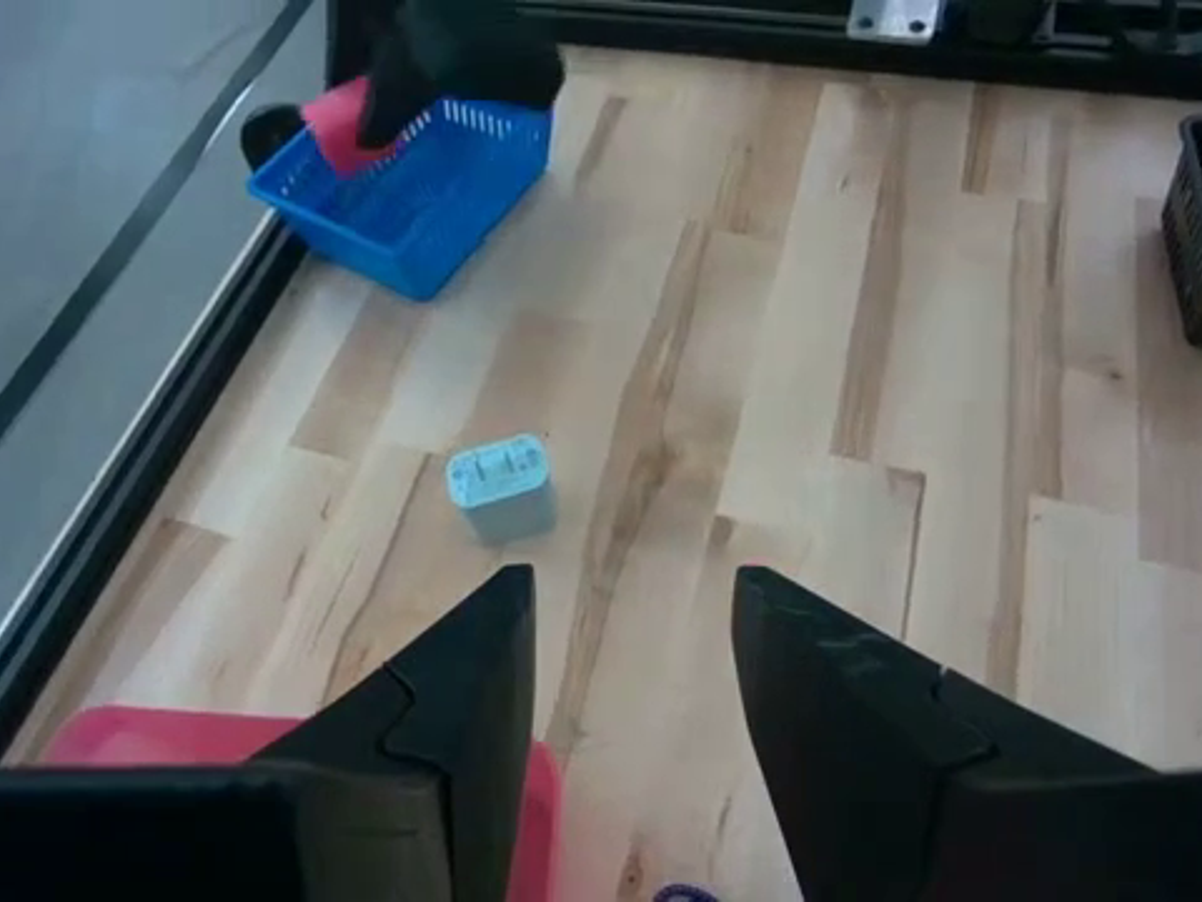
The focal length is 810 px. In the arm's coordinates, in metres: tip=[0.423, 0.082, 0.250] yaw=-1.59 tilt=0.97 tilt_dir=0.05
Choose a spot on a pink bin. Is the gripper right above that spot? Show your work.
Pink bin: at (113, 737)
Spot straight below the gripper: (656, 872)
Error right in the picture ≈ -0.196 m
Error up in the picture ≈ 0.039 m
Picture right, in the arm's axes = (cos(yaw), sin(yaw)) = (cos(-1.59), sin(-1.59)) = (-0.019, -1.000)
Picture up, in the arm's axes = (-sin(yaw), cos(yaw)) = (1.000, -0.019)
Move = error right · picture right + error up · picture up = -0.196 · (-0.019, -1.000) + 0.039 · (1.000, -0.019) = (0.043, 0.195) m
New position = tip + move = (0.423, 0.082) + (0.043, 0.195) = (0.466, 0.277) m
Distance to move = √(0.043² + 0.195²) = 0.200 m
Lined up (within 0.02 m)? 0.200 ≥ 0.02, so no
